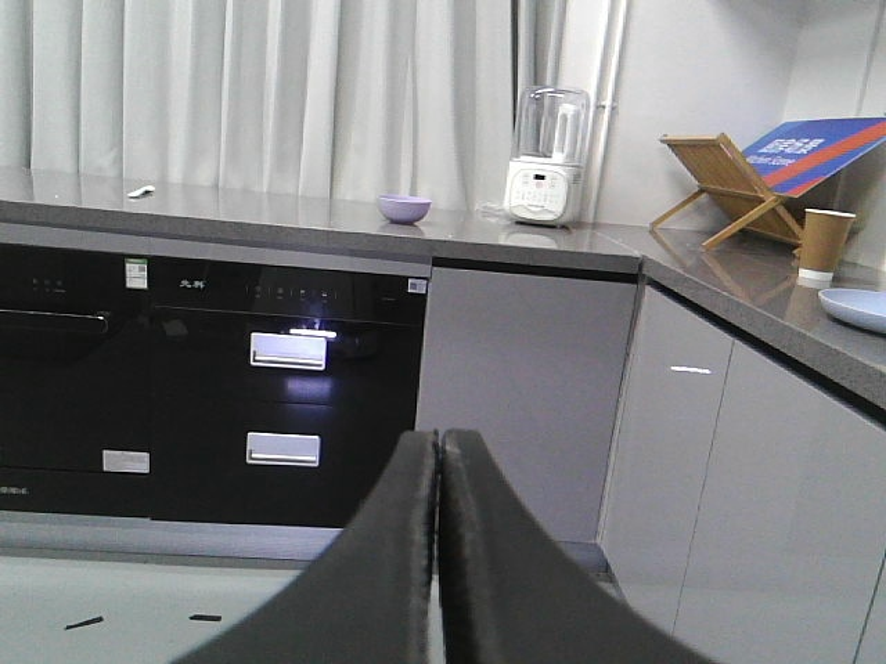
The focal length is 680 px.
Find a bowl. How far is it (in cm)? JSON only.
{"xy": [406, 208], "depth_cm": 159.4}
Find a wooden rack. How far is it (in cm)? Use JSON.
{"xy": [720, 186], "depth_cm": 186.6}
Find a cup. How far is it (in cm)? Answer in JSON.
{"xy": [824, 246], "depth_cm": 136.2}
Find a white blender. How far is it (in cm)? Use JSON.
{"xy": [543, 159], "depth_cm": 182.1}
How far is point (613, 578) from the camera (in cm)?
165.8
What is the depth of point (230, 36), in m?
1.924
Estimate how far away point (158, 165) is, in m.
2.036
